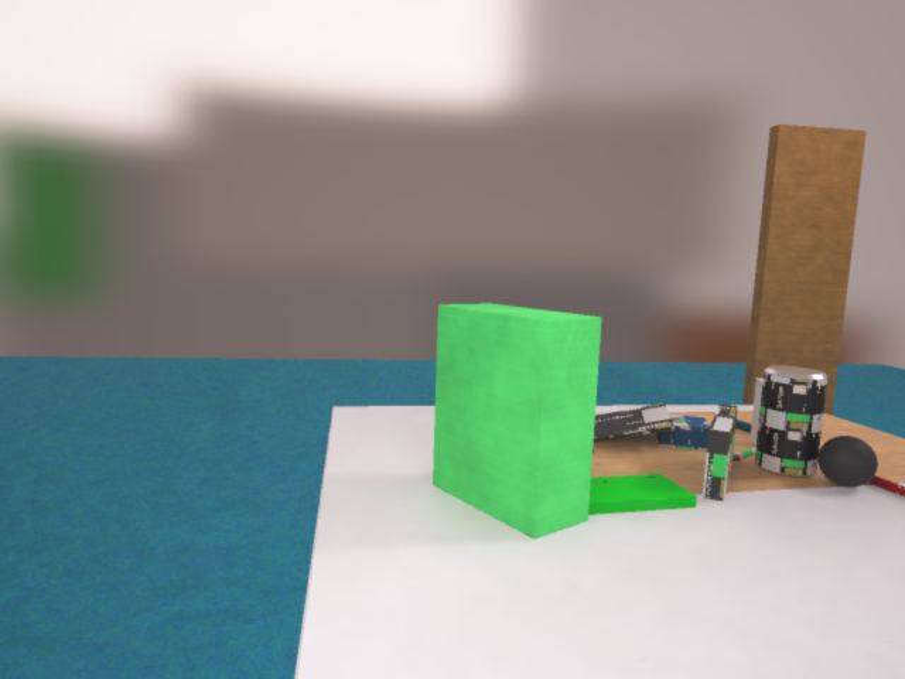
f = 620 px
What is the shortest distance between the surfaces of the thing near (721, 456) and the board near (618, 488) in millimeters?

22

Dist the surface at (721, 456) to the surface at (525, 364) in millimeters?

254

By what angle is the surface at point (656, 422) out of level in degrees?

15

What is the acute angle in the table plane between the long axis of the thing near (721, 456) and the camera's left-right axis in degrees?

62

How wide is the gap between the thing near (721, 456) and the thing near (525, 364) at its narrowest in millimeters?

150

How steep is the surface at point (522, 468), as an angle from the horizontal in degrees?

90

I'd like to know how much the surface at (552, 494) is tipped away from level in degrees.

90

